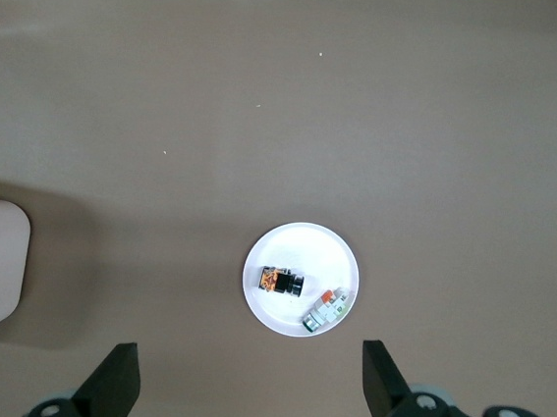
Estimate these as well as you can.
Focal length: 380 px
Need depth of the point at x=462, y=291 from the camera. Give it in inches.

Roughly 25in from the viewpoint.

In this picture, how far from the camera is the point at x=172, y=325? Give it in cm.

About 62cm.

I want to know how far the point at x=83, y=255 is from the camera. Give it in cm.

61cm.

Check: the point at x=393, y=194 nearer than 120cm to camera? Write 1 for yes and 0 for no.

1

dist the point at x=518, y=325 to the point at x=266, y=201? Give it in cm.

It comes to 46cm.

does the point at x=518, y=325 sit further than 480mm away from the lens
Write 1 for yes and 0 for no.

1

